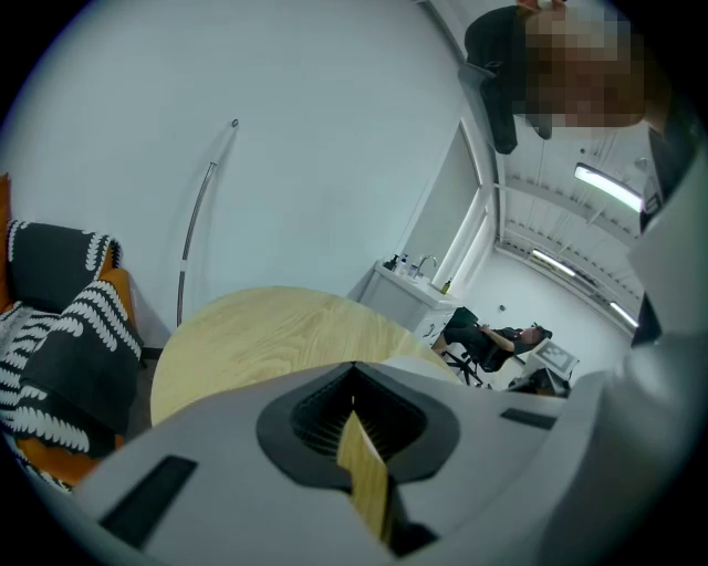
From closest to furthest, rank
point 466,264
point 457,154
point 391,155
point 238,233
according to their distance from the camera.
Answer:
point 238,233 < point 391,155 < point 457,154 < point 466,264

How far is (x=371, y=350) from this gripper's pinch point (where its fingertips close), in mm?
248

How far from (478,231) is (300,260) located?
3613 mm

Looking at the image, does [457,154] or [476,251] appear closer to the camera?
[457,154]

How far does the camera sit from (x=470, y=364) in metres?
1.670

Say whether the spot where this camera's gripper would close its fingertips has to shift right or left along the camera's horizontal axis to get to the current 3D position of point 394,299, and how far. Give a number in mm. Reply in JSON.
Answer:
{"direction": "right", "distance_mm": 244}

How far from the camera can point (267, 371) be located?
0.198 meters

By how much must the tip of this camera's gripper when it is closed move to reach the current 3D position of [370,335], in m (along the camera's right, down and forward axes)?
(0.030, 0.077, 0.285)

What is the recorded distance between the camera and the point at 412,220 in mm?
1164

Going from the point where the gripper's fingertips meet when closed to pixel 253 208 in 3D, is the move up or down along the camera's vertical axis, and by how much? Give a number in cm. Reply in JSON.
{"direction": "up", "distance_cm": 33.6}

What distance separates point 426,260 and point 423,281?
256mm

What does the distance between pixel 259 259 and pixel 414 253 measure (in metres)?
1.469

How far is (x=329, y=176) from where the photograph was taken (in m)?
0.663

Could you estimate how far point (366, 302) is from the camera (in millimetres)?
1178

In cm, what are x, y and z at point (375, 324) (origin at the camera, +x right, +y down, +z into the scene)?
(6.0, 12.0, 46.4)

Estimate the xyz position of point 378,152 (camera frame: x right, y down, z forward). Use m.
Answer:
(0.126, -0.675, 0.731)

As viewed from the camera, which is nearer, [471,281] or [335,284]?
[335,284]

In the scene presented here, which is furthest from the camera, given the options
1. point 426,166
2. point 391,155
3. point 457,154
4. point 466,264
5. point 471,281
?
point 471,281

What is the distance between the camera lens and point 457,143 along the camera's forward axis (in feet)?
4.196

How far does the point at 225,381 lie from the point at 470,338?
2.006 m

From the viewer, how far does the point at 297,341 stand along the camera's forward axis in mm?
281

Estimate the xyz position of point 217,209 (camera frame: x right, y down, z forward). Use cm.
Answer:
(-48.8, -26.0, 47.0)

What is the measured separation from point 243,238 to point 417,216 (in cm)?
114.0

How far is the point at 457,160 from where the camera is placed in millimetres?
1419

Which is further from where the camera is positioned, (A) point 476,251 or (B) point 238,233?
(A) point 476,251

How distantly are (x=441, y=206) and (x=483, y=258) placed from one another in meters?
3.511

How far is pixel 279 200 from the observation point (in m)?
0.596
